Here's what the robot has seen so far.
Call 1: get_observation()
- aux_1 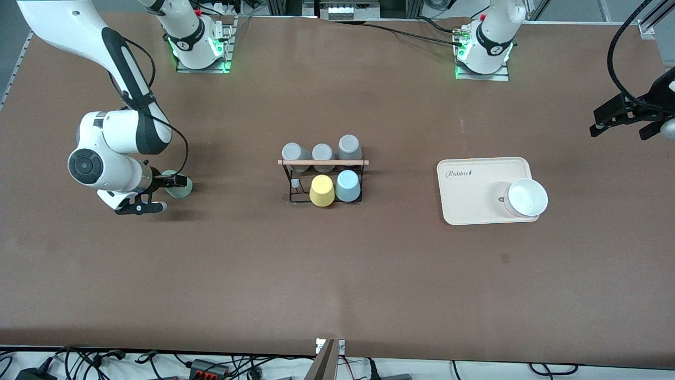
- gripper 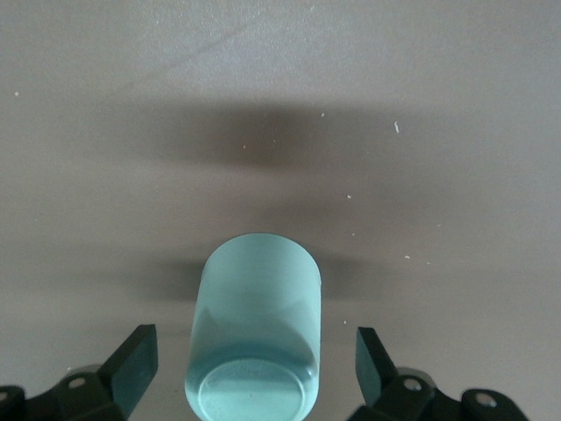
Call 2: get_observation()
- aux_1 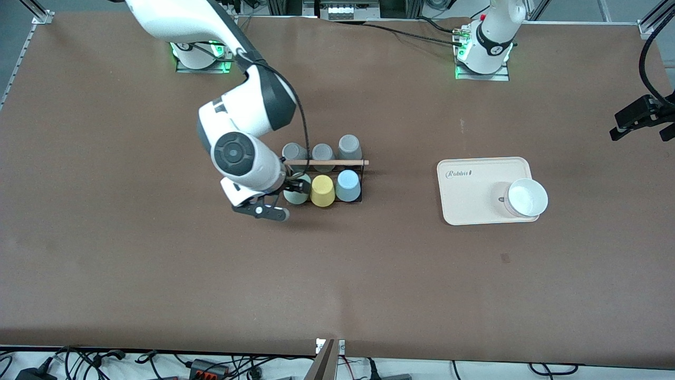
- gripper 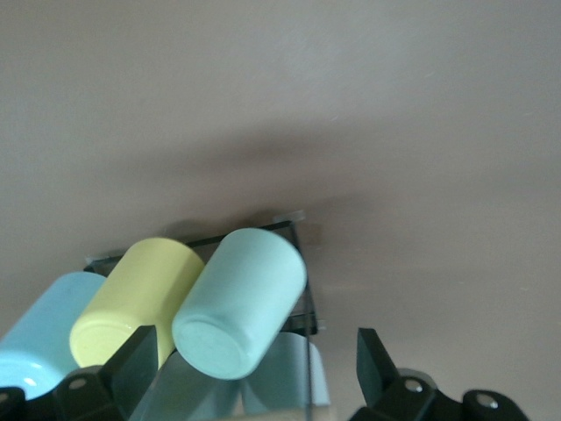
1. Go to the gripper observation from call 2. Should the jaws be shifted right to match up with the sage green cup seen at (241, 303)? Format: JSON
{"answer": false}
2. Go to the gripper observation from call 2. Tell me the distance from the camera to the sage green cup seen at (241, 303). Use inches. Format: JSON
{"answer_in": 8.0}
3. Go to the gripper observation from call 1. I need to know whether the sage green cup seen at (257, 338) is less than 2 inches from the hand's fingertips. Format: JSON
{"answer": true}
